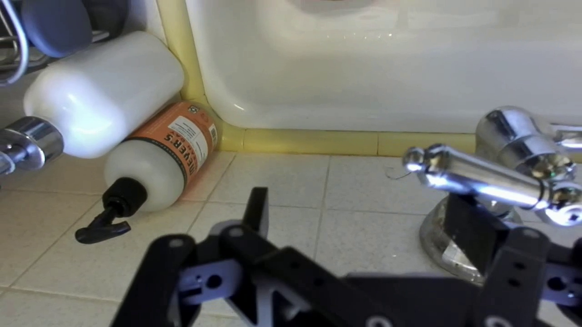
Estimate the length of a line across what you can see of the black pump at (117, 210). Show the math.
Real size: about 5.7 cm
Edges: (94, 243), (138, 182)
Apparent size = sqrt((138 - 94)^2 + (243 - 182)^2) = 75 px
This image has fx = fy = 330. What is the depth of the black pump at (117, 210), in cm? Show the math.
Depth = focal length * real size / apparent size = 330 * 5.7 / 75 = 25.1 cm
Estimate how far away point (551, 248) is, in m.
0.112
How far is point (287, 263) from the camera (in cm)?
9.1
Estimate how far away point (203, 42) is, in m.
0.349
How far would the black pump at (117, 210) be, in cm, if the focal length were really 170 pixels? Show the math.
Depth = focal length * real size / apparent size = 170 * 5.7 / 75 = 12.9 cm
